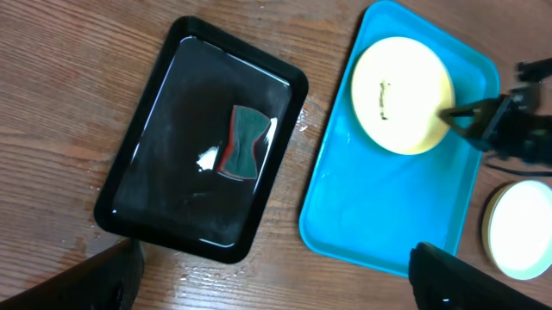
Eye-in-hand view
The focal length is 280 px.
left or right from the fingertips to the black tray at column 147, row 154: Left
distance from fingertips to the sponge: 298 mm
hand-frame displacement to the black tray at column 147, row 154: Left by 163 mm; down by 82 mm; forward by 247 mm
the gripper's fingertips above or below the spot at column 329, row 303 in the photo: Above
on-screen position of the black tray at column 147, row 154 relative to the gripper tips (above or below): Above
